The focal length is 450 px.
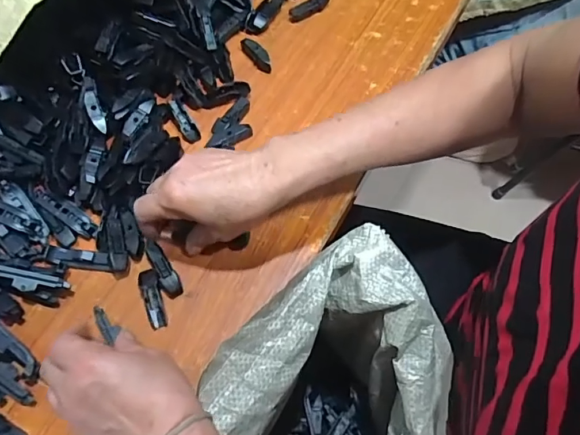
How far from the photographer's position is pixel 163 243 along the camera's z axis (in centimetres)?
43.8

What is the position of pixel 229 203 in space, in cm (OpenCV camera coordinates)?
(-4.7, -1.1, 35.2)

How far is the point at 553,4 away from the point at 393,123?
1.780 feet

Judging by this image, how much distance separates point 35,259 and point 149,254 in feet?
0.35

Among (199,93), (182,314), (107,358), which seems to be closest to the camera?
(107,358)

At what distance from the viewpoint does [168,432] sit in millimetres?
294

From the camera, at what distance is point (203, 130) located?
49.2 centimetres

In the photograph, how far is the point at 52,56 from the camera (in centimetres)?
48.4

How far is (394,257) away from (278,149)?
0.476ft

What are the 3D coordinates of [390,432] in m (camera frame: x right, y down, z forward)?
(0.103, 0.219, 0.460)

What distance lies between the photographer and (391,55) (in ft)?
1.73

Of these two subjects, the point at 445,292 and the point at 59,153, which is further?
the point at 445,292

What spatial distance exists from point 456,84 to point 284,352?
265 millimetres

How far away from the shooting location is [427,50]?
524 millimetres

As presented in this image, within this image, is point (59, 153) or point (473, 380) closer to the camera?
point (473, 380)

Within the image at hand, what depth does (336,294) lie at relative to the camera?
1.413 ft

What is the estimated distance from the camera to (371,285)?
1.323 feet

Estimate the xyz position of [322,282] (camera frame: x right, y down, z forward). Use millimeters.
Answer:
(29, 59, 409)

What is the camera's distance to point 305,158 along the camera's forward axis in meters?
0.35

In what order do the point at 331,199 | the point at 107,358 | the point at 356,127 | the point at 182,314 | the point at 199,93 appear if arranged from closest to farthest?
the point at 107,358
the point at 356,127
the point at 182,314
the point at 331,199
the point at 199,93

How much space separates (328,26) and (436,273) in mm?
322

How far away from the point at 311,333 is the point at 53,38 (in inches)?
15.91

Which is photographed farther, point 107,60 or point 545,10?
point 545,10
